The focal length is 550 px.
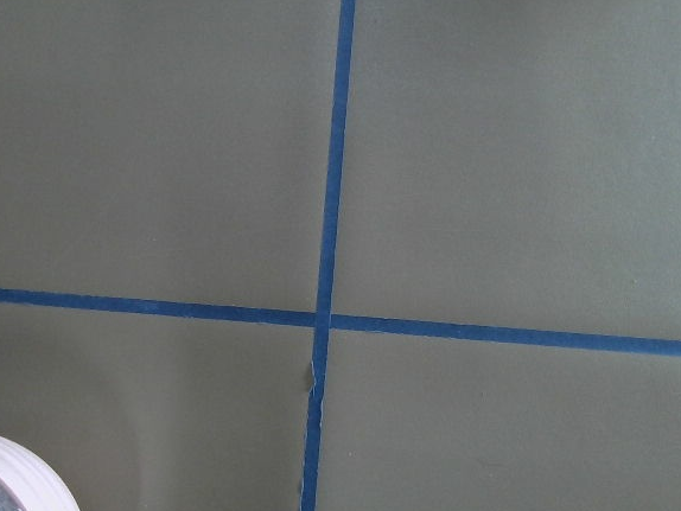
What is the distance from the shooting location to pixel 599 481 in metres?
0.36

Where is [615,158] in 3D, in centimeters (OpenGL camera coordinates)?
(18.5, 6.6, -37.2)

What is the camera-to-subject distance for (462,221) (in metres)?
0.38

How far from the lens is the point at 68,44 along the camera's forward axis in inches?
15.66

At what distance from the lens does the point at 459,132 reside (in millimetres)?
379

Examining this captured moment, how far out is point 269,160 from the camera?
38.4 centimetres

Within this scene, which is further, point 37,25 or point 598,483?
point 37,25

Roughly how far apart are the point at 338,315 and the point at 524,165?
0.16 m

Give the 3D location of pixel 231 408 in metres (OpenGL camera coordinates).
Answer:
(-0.074, -0.105, -0.375)

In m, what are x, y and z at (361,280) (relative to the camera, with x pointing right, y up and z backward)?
(0.014, -0.017, -0.376)

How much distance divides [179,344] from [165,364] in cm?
1.7

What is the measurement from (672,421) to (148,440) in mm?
347

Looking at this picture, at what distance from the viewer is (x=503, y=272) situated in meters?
0.37

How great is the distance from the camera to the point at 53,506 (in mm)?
297

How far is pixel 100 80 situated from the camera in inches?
15.54

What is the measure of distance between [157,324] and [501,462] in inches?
9.84

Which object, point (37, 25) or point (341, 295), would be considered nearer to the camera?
point (341, 295)

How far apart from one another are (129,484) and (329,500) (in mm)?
137

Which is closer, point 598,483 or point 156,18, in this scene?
point 598,483

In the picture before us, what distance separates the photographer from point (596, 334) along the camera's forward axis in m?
0.37

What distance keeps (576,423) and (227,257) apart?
0.26 metres
